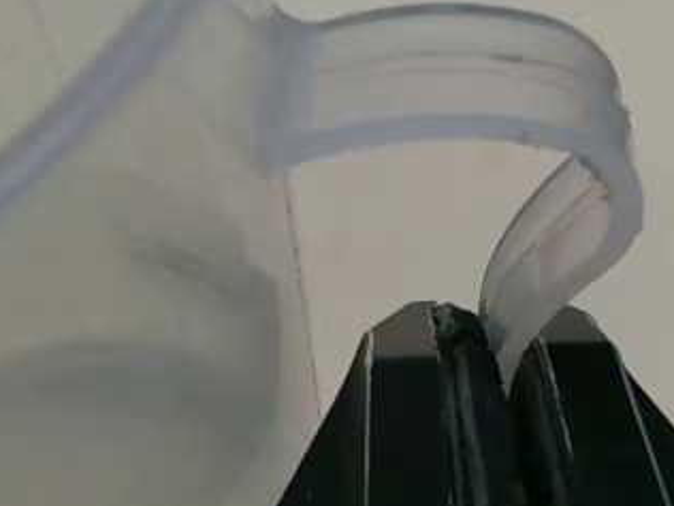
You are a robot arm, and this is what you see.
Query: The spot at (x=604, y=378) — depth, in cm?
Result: 6.8 cm
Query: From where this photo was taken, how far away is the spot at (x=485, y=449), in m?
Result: 0.065 m
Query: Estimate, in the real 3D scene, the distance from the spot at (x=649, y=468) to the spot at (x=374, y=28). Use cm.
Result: 4.2 cm
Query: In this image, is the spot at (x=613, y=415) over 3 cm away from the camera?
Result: Yes
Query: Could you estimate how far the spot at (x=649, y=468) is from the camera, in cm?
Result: 6.2 cm
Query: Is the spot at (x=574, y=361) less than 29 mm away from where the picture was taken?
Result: No
